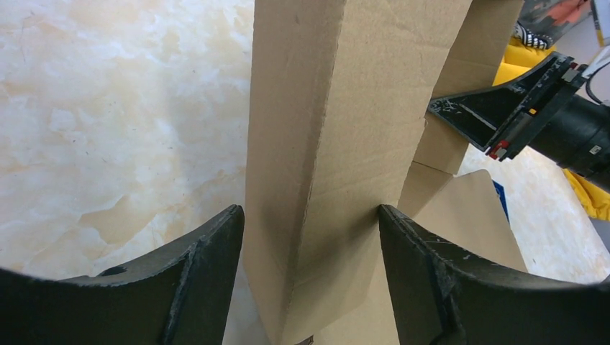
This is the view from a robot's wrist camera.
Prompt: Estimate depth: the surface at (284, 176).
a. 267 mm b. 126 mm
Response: b. 126 mm

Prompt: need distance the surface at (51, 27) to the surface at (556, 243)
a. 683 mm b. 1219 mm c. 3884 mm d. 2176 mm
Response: a. 683 mm

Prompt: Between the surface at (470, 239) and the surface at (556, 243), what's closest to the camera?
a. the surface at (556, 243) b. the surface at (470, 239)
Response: b. the surface at (470, 239)

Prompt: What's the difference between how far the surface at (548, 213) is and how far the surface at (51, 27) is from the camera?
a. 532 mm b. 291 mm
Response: b. 291 mm

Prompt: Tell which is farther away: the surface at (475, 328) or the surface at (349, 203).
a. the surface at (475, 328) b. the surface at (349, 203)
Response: b. the surface at (349, 203)

